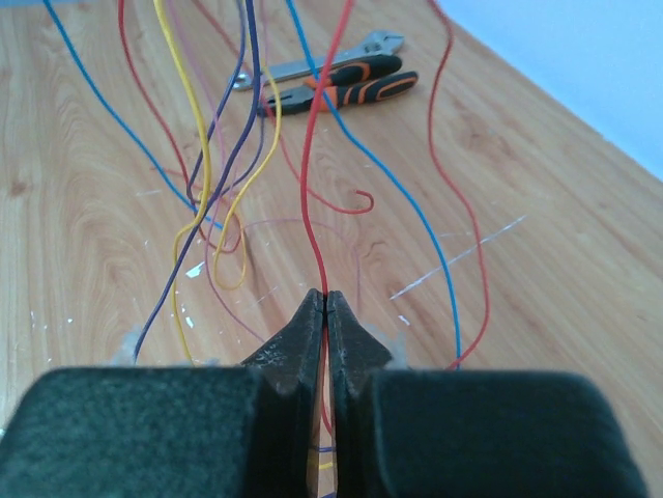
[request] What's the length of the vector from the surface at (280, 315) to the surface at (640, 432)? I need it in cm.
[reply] roughly 25.2 cm
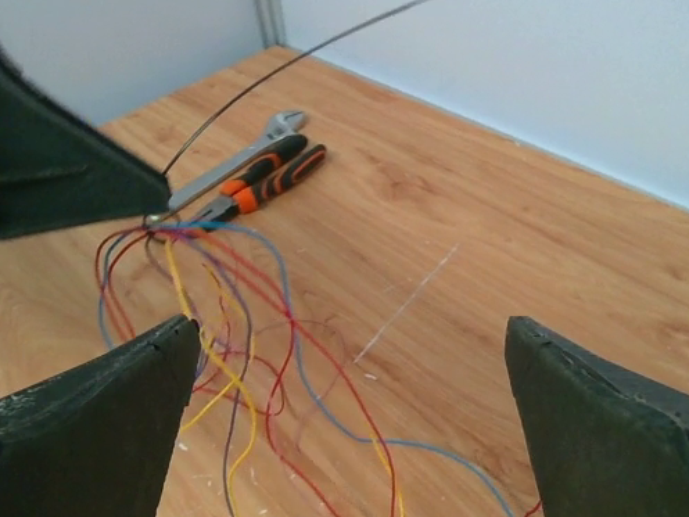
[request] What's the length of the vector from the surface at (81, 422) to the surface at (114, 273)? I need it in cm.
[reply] roughly 50.0 cm
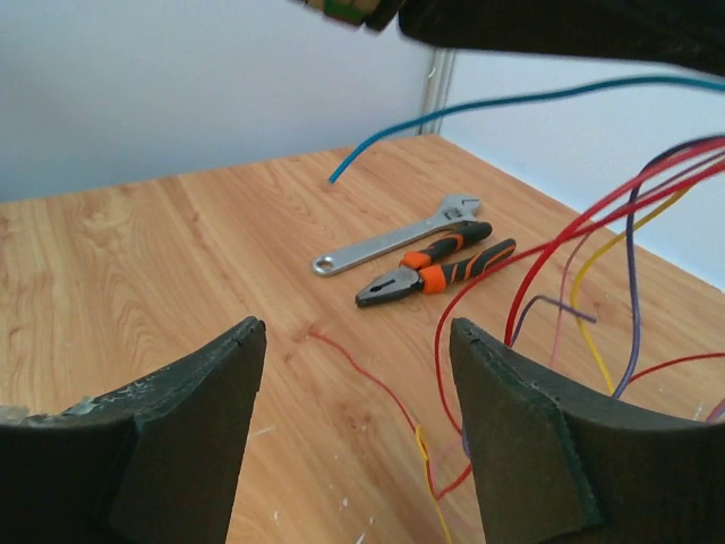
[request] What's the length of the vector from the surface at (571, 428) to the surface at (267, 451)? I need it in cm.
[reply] roughly 24.9 cm
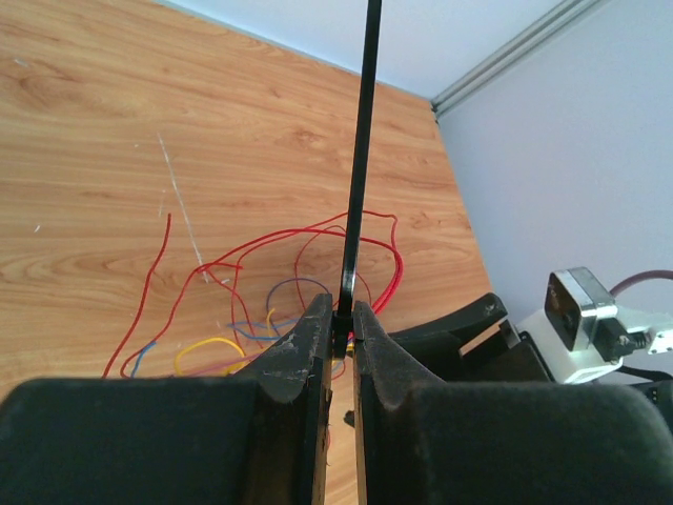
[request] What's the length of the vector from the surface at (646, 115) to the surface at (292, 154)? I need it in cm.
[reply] roughly 55.9 cm
